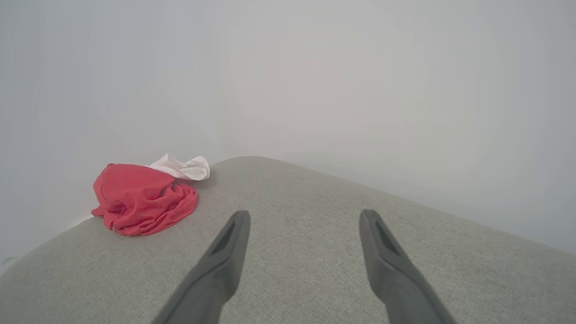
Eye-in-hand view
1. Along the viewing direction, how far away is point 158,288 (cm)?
30.4 centimetres
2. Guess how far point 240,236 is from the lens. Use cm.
9.1 centimetres
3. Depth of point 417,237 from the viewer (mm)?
328 millimetres
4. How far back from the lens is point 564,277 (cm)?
25.5 centimetres
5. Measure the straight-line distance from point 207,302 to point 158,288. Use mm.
286 millimetres
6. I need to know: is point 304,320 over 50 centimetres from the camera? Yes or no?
no
